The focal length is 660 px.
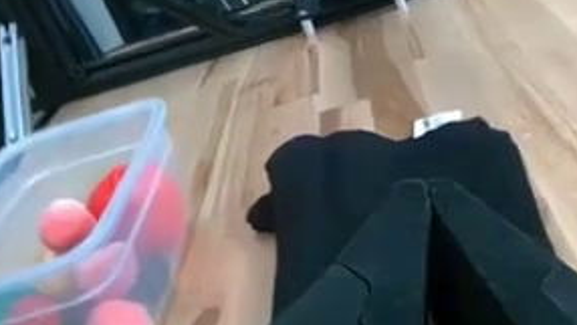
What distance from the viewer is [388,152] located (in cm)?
42.9

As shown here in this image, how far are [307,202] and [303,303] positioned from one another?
13.28 inches

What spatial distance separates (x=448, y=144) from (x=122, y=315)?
21.8 centimetres

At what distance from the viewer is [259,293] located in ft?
1.252

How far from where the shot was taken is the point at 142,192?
39.0 cm

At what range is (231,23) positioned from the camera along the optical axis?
77.9 cm

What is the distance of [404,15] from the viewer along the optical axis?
0.692 meters

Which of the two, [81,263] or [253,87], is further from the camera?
[253,87]

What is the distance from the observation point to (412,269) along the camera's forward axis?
0.074 m

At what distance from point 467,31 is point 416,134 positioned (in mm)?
183

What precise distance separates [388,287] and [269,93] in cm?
57.1

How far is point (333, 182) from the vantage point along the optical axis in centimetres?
41.3

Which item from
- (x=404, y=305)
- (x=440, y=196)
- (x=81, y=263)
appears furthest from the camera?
(x=81, y=263)

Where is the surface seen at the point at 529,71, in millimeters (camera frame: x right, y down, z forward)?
(187, -70, 490)

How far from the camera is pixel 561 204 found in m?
0.349

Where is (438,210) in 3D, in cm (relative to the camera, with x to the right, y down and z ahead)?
(2.1, 0.7, 9.2)

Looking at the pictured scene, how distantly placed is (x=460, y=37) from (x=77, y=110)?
1.483ft

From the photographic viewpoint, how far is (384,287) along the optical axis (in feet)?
0.230

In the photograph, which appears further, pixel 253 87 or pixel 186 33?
pixel 186 33

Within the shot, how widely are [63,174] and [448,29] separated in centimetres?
36.5

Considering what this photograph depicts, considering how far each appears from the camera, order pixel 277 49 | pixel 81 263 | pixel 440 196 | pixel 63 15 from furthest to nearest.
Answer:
pixel 63 15 > pixel 277 49 > pixel 81 263 > pixel 440 196

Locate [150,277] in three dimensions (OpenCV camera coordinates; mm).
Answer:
(-76, 63, 388)
